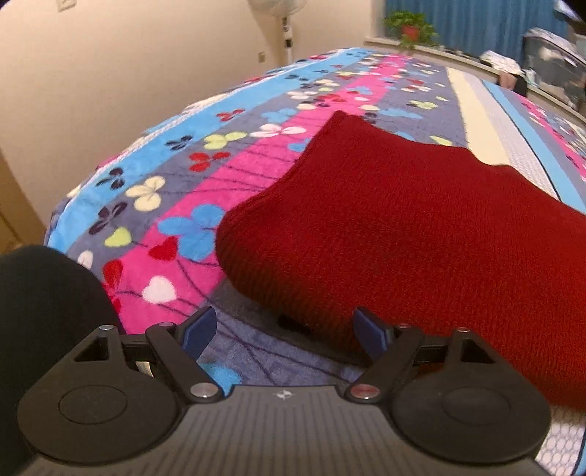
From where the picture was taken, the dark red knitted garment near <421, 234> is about 19.7 cm away.
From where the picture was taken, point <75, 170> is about 96.6 cm away.
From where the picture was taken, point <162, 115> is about 130.4 cm away.
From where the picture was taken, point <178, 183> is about 32.2 cm away.
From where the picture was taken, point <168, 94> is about 127.3 cm away.
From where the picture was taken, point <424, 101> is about 56.3 cm away.
